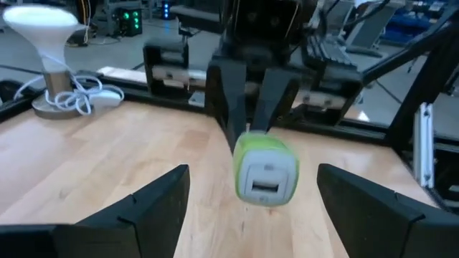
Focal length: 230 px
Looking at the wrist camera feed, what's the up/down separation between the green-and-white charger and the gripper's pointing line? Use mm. 7 mm up
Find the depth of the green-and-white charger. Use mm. approximately 105 mm
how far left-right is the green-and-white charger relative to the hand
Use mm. 5 mm right
